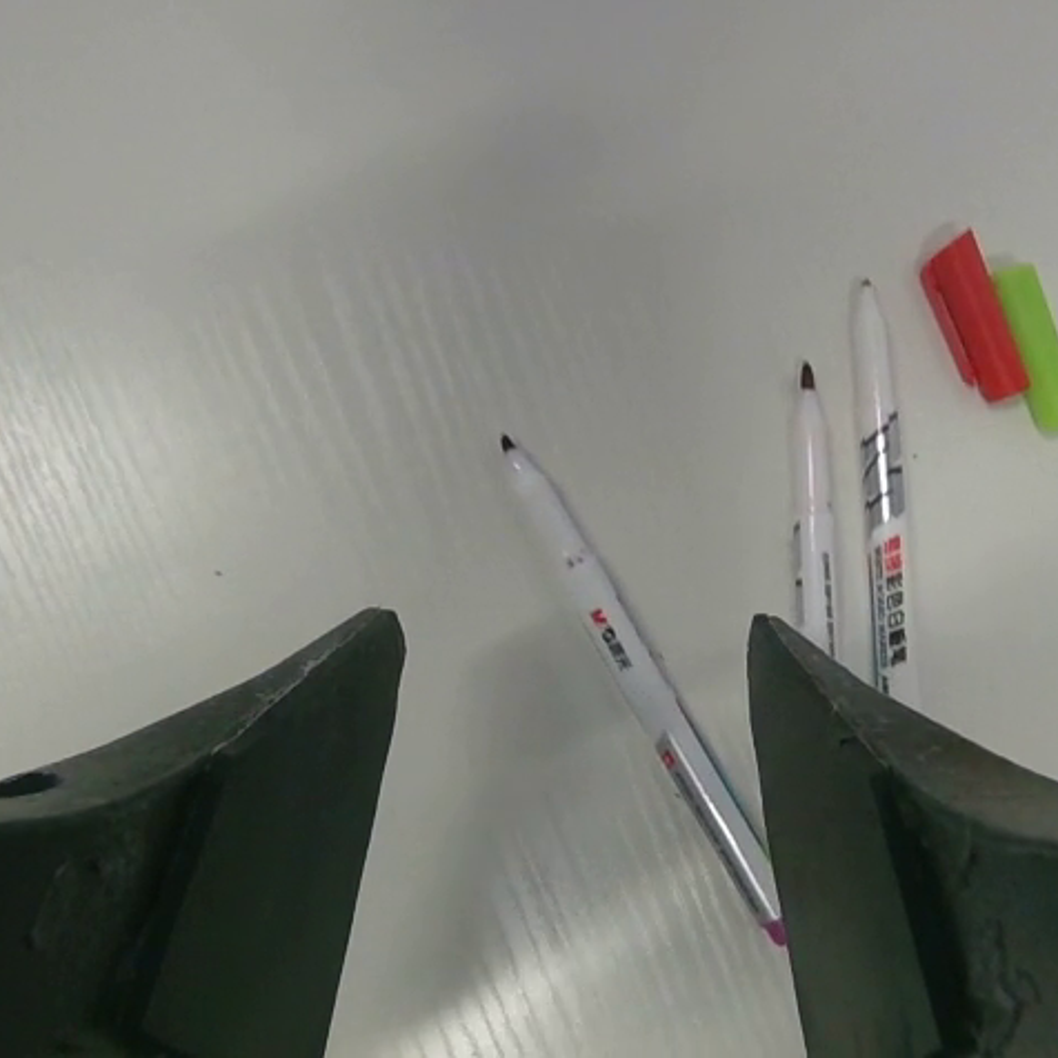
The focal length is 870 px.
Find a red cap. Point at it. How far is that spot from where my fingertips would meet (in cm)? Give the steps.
Where the fingertips would meet: at (616, 640), depth ~ 14.9 cm
Red cap: at (959, 290), depth ~ 21.0 cm
Forward = object depth - fingertip depth = 21.0 - 14.9 = 6.1 cm
Right of the fingertips ~ 8.4 cm
Down from the fingertips ~ -7.7 cm
Straight-line distance = sqrt(forward**2 + right**2 + down**2) = sqrt(6.1**2 + 8.4**2 + (-7.7)**2) = 12.9 cm
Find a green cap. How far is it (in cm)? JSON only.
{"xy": [1052, 401], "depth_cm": 21.3}
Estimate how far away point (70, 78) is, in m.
0.19
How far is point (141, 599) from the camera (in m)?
0.18
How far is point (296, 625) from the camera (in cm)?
18.9
